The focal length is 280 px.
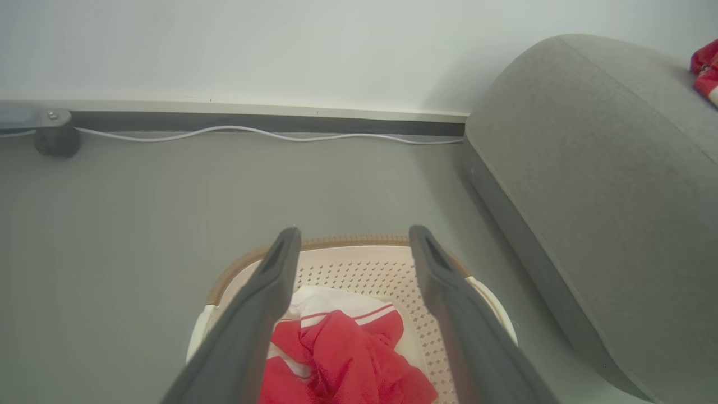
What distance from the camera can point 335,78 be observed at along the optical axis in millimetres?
556

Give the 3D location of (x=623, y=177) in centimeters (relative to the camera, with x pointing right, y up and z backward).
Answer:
(33.4, 4.6, -33.4)

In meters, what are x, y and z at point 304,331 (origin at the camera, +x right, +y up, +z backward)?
(-0.071, -0.150, -0.344)

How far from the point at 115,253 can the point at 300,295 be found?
0.29 metres

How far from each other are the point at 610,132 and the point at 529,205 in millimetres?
152

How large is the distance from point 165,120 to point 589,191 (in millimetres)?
739

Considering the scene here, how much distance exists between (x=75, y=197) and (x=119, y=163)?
0.09 meters

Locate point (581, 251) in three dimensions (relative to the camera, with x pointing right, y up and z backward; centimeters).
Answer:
(31.8, -5.6, -38.3)

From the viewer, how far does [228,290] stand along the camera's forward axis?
262mm

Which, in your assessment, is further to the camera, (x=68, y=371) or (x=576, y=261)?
(x=576, y=261)

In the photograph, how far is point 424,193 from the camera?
0.62 metres

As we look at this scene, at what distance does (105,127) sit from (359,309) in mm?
585

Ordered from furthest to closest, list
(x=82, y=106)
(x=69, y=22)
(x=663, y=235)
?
(x=82, y=106), (x=69, y=22), (x=663, y=235)

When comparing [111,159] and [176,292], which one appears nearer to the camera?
[176,292]

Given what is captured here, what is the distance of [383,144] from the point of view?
68.3 centimetres

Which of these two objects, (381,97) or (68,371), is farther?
(381,97)

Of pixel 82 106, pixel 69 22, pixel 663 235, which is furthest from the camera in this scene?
pixel 82 106

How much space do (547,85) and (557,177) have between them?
0.490 ft

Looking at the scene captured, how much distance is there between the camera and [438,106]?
693mm

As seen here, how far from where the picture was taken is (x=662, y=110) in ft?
1.03

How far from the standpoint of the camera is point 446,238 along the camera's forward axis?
1.819 ft

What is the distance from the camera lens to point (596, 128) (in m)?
0.36

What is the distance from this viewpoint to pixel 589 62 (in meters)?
0.38
